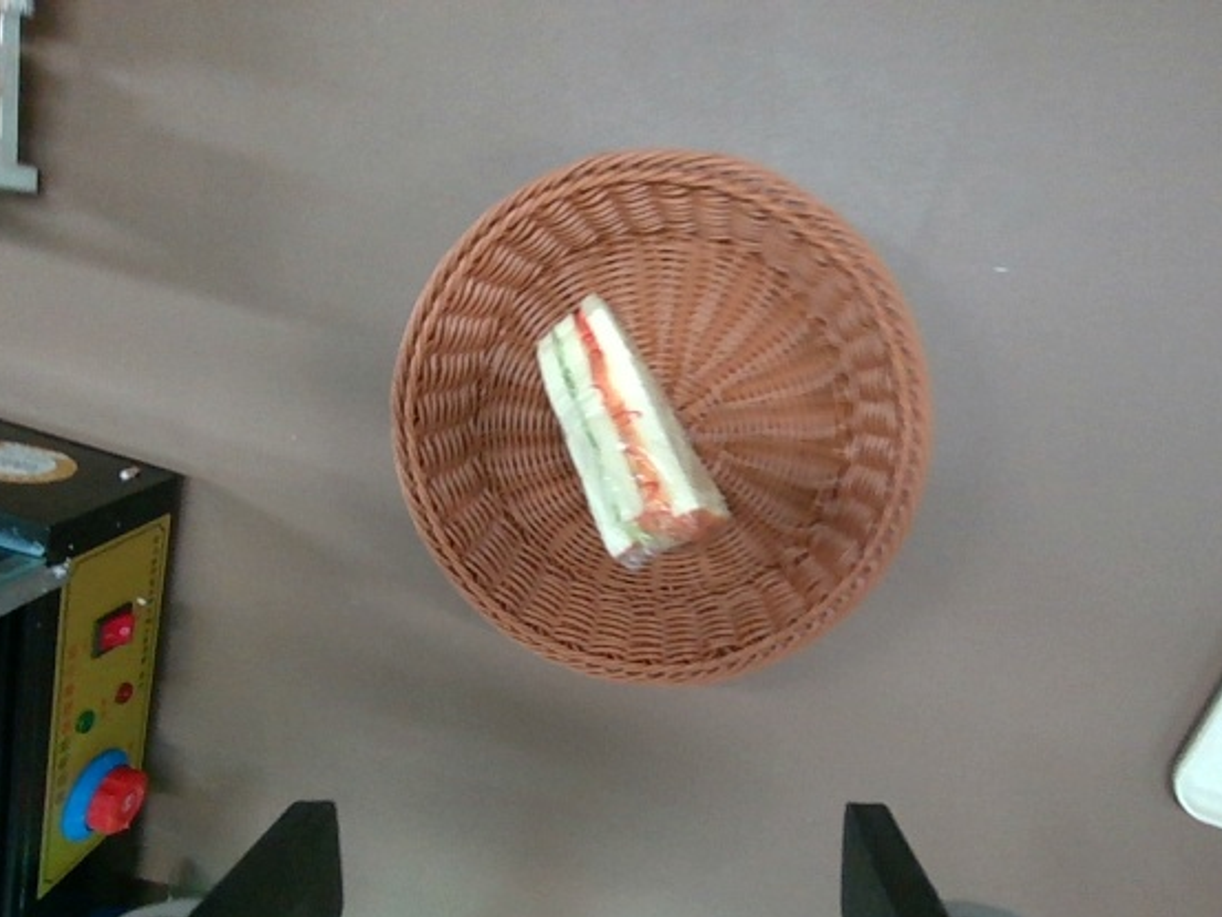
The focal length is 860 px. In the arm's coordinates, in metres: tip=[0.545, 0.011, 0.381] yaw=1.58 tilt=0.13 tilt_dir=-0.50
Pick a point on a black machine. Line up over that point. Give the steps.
Black machine: pixel (60, 524)
Spot straight below the gripper: (667, 506)
Error right in the image ~ -0.312 m
Error up in the image ~ -0.015 m
Image right, in the arm's axes = (cos(yaw), sin(yaw)) = (cos(1.58), sin(1.58)) = (-0.009, 1.000)
Image up, in the arm's axes = (-sin(yaw), cos(yaw)) = (-1.000, -0.009)
Move = error right * image right + error up * image up = -0.312 * (-0.009, 1.000) + (-0.015) * (-1.000, -0.009) = (0.018, -0.312) m
Target = tip + move = (0.545, 0.011) + (0.018, -0.312) = (0.563, -0.301) m
Length of the move = sqrt(0.018**2 + (-0.312)**2) = 0.313 m
Already lined up (within 0.02 m)? 0.313 >= 0.02, so no
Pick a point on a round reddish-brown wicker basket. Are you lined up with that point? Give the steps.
Round reddish-brown wicker basket: pixel (772, 325)
Spot straight below the gripper: (667, 506)
Error right in the image ~ 0.055 m
Error up in the image ~ 0.078 m
Image right, in the arm's axes = (cos(yaw), sin(yaw)) = (cos(1.58), sin(1.58)) = (-0.009, 1.000)
Image up, in the arm's axes = (-sin(yaw), cos(yaw)) = (-1.000, -0.009)
Move = error right * image right + error up * image up = 0.055 * (-0.009, 1.000) + 0.078 * (-1.000, -0.009) = (-0.078, 0.054) m
Target = tip + move = (0.545, 0.011) + (-0.078, 0.054) = (0.467, 0.065) m
Length of the move = sqrt((-0.078)**2 + 0.054**2) = 0.095 m
Lined up (within 0.02 m)? 0.095 >= 0.02, so no
